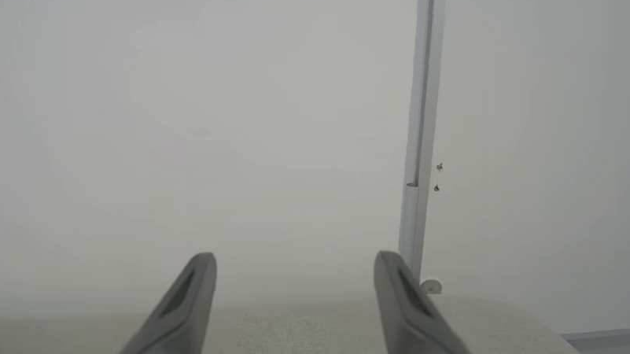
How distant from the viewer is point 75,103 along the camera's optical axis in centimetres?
51.0

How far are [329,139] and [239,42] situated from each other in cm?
19.0

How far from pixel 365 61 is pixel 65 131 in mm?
434

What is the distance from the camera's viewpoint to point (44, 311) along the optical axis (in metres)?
0.574

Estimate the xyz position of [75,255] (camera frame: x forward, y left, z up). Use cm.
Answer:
(56.3, 36.6, -12.0)

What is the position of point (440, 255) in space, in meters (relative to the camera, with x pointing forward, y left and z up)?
(0.727, -0.229, -0.145)

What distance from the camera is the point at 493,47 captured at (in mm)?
637

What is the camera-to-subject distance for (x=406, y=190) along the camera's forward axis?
0.654 meters

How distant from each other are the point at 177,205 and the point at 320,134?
0.792 feet

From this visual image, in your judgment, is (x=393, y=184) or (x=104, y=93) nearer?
(x=104, y=93)

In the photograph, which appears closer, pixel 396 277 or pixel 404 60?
pixel 396 277

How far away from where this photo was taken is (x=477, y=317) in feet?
1.594

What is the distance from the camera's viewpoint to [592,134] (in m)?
0.712

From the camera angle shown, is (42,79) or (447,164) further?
(447,164)

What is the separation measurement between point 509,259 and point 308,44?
54.5cm

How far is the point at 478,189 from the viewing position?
2.304ft

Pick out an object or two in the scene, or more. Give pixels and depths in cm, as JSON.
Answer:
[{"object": "vertical white trim strip", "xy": [425, 111], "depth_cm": 62.5}]

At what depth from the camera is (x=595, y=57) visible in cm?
67.3
